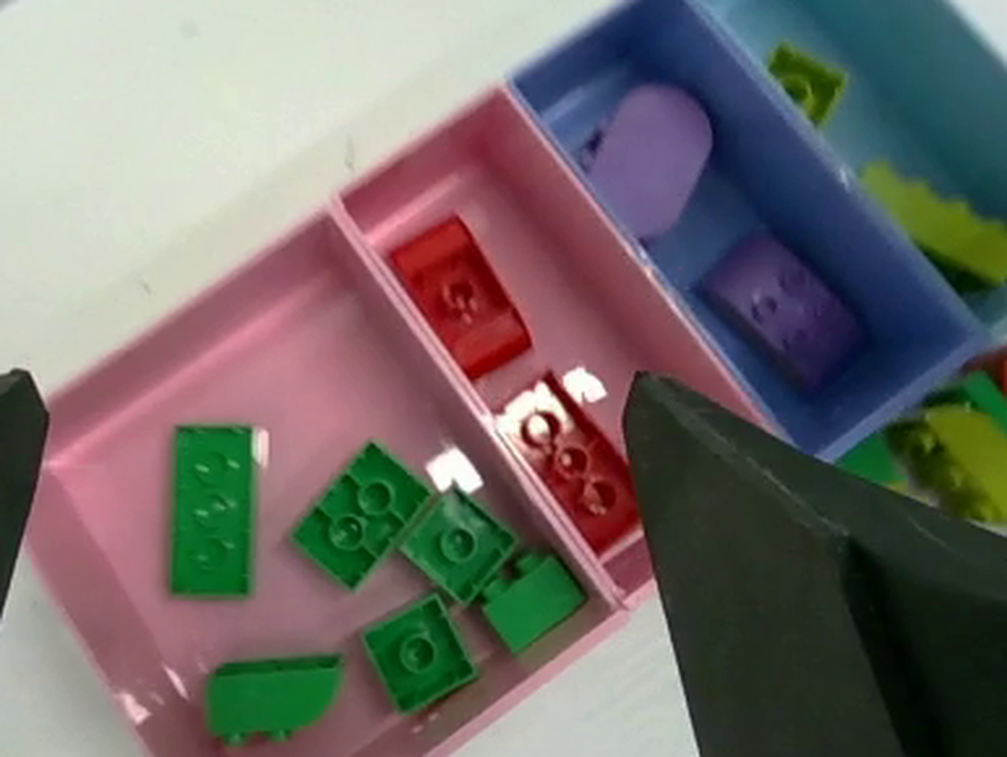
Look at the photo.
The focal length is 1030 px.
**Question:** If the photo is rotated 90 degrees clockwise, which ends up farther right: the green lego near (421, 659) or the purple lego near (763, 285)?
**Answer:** the purple lego

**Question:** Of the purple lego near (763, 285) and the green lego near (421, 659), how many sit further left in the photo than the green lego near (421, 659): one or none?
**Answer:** none

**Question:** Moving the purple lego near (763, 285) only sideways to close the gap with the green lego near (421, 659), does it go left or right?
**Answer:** left

